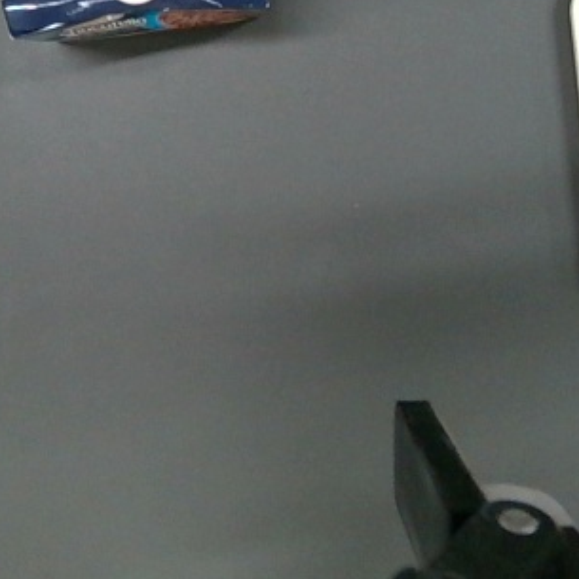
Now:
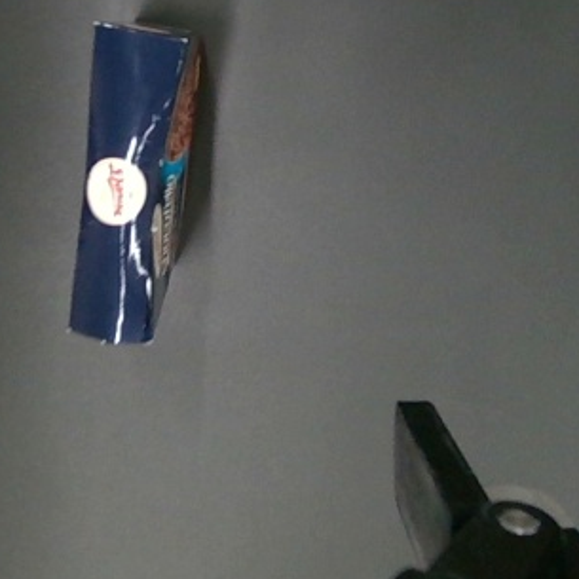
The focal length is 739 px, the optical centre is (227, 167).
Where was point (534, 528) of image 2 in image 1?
on the gripper
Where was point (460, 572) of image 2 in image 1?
on the gripper
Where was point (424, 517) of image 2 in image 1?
on the gripper
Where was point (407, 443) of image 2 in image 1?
on the gripper
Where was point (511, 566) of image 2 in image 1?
on the gripper
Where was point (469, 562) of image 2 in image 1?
on the gripper
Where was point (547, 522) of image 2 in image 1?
on the gripper
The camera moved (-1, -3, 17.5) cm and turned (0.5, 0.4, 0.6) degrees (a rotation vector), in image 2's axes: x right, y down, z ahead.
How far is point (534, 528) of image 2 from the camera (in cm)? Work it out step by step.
In image 1: it moves with the camera, so can't triangulate
Estimated depth ~ 10.0 cm
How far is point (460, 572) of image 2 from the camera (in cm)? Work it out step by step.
In image 1: it moves with the camera, so can't triangulate
Estimated depth ~ 8.7 cm
